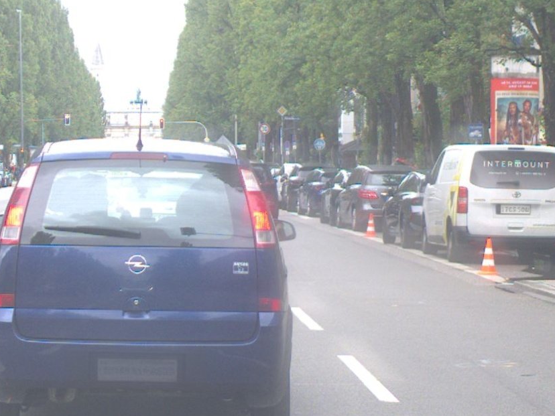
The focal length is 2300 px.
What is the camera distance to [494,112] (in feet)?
228

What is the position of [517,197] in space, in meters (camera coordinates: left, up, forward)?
(-3.69, 0.16, 35.47)

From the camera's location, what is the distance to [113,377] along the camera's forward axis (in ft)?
37.1

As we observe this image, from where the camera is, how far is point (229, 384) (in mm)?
11357

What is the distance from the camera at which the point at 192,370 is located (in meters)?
11.3

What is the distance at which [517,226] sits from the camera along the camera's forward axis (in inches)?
1398

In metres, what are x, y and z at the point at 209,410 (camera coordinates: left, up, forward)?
(0.34, -1.01, 11.48)

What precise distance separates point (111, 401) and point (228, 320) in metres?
0.71

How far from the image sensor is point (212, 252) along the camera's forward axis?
11.6m

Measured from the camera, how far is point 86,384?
11.3m

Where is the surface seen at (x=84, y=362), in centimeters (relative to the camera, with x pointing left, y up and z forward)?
(96, -76, 1138)

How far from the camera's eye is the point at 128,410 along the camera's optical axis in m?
11.3

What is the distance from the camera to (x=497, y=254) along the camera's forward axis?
118ft
